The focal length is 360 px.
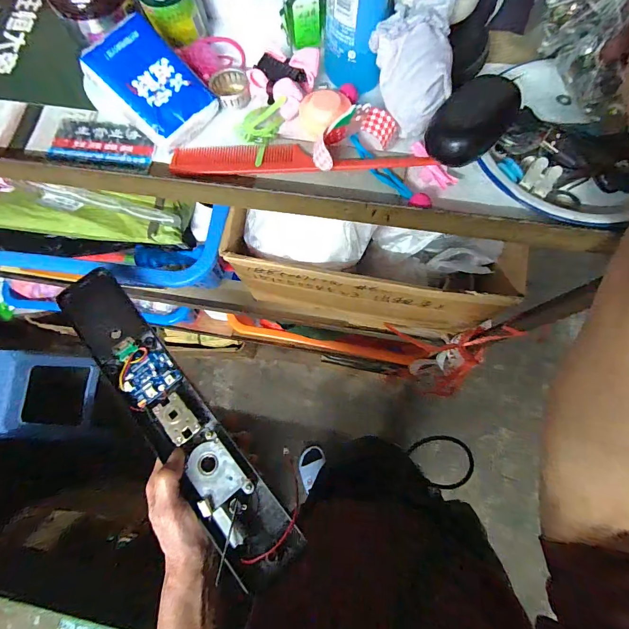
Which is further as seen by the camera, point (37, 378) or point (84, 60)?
point (37, 378)

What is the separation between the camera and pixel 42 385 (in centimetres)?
119.2

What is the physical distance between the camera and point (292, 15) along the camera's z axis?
0.880 feet

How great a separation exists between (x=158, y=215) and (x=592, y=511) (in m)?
0.560

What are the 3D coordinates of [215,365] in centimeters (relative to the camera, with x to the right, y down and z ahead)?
(-41.5, 21.4, 150.1)

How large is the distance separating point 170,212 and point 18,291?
2.251ft

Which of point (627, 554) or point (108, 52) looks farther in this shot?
point (108, 52)

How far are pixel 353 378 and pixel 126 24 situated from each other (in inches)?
52.73

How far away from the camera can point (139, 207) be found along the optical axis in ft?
1.744

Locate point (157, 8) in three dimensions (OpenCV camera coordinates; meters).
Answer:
(-0.115, -0.224, 0.261)

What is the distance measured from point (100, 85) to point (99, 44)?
0.079ft

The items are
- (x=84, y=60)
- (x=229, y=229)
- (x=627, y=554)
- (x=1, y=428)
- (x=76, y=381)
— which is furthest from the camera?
(x=76, y=381)

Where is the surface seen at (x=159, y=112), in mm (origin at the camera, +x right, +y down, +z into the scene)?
(-108, -141, 250)

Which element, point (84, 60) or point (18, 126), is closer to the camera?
point (84, 60)

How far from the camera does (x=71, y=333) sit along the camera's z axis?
4.257 feet

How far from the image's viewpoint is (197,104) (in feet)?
0.848

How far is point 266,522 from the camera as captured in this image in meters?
0.376

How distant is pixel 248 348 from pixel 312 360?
0.882 ft

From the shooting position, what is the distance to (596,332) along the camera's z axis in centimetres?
21.9

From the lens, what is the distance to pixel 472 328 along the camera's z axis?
565 millimetres

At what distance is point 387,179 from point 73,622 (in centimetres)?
83.6

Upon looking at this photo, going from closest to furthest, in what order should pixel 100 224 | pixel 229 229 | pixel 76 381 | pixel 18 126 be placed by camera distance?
pixel 18 126
pixel 229 229
pixel 100 224
pixel 76 381

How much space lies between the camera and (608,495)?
0.219 metres
